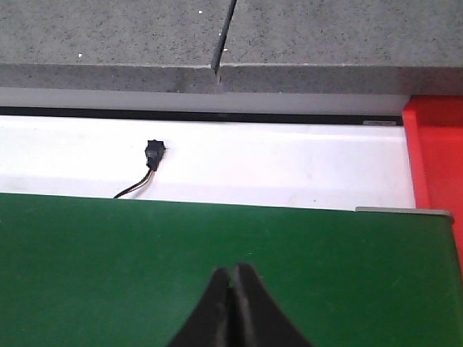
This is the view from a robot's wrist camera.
Horizontally, the small black plug at pixel (154, 150) is offset from the gripper to the left.
Depth-wise, along the approach, the small black plug at pixel (154, 150) lies in front of the fingers by 39.1 centimeters.
